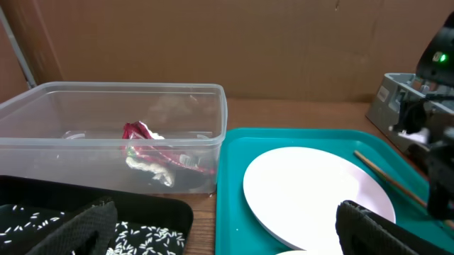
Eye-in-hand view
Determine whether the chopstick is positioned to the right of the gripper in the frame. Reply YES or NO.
YES.
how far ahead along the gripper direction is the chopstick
About 224 millimetres.
